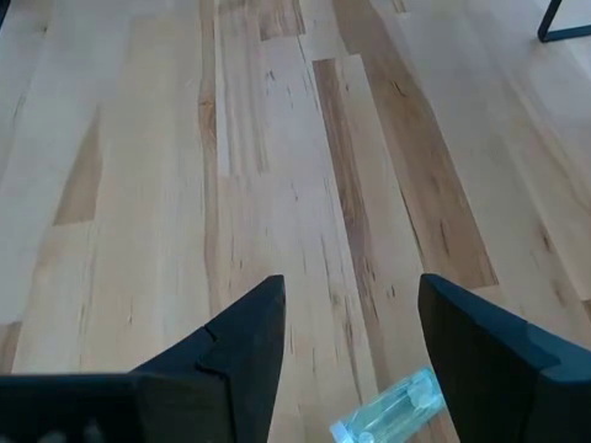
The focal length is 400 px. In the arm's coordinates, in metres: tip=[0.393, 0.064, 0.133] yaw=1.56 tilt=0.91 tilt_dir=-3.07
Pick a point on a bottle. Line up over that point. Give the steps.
Bottle: pixel (384, 422)
Where the gripper would land: (362, 379)
Error right in the picture ≈ 0.010 m
Error up in the picture ≈ -0.024 m
Picture right, in the arm's axes = (cos(yaw), sin(yaw)) = (cos(1.56), sin(1.56)) = (0.011, 1.000)
Picture up, in the arm's axes = (-sin(yaw), cos(yaw)) = (-1.000, 0.011)
Move = error right * picture right + error up * picture up = 0.010 * (0.011, 1.000) + (-0.024) * (-1.000, 0.011) = (0.024, 0.010) m
Goal = tip + move = (0.393, 0.064) + (0.024, 0.010) = (0.417, 0.074) m
Distance to move = sqrt(0.024^2 + 0.010^2) = 0.026 m
Lined up already (within 0.02 m)? 0.026 >= 0.02, so no
